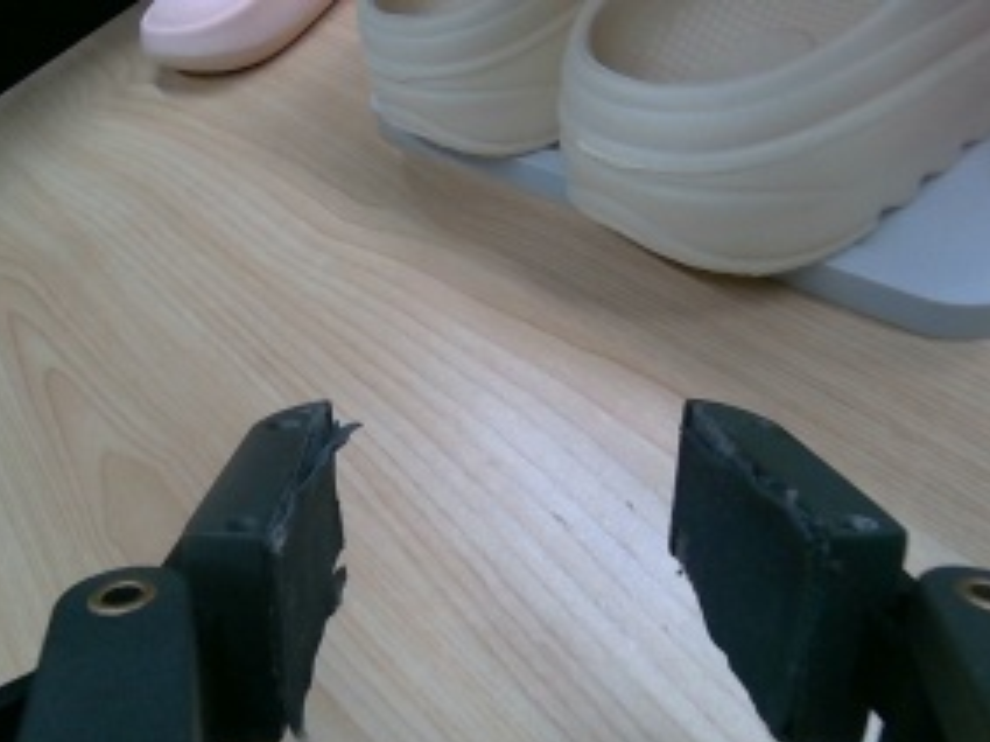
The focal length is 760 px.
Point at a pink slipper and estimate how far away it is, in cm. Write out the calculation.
Position in the image: (208, 36)
Endpoints: (141, 36), (295, 36)
Size in the image = 295 - 141 = 154 px
True size: about 7.7 cm
Depth = focal length * true size / size in the image = 760 * 7.7 / 154 = 38.0 cm
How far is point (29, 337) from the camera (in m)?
0.300
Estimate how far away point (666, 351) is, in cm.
20.7
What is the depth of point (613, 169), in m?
0.183
